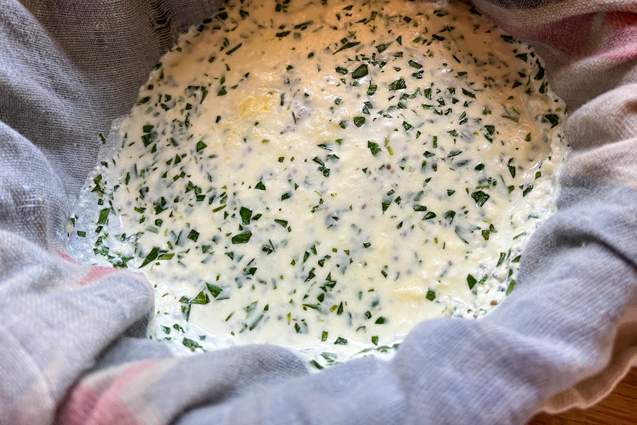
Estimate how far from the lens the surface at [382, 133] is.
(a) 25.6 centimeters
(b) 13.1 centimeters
a
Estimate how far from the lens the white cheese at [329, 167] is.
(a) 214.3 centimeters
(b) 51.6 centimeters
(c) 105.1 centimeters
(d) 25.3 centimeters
d
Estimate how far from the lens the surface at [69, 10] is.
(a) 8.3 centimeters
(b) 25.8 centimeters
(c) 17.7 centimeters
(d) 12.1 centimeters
b
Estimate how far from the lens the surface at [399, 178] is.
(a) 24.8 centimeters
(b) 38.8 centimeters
a
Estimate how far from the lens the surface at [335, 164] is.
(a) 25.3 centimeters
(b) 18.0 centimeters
a
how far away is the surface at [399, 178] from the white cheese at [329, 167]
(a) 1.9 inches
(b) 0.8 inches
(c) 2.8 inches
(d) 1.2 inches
b
